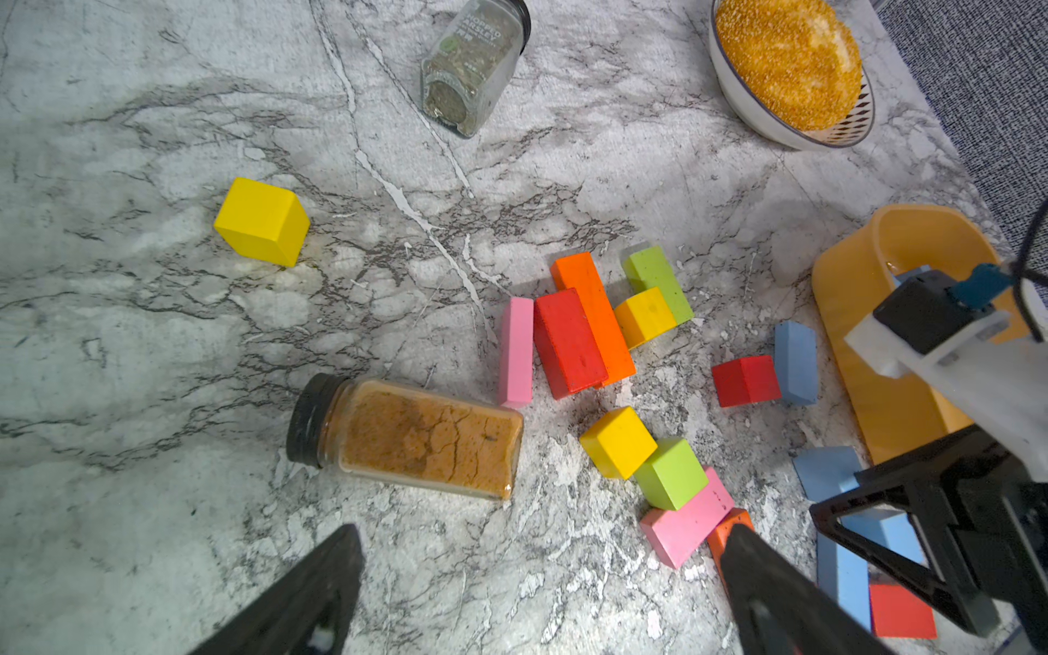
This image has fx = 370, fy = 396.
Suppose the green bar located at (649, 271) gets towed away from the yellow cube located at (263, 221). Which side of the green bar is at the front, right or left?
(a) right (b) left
a
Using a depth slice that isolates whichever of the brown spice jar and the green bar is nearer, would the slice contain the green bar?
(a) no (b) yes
a
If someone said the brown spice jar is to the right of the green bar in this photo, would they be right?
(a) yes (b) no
b
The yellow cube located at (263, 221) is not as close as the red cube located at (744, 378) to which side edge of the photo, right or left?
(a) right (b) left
a
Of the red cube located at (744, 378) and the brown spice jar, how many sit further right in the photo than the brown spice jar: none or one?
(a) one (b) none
a
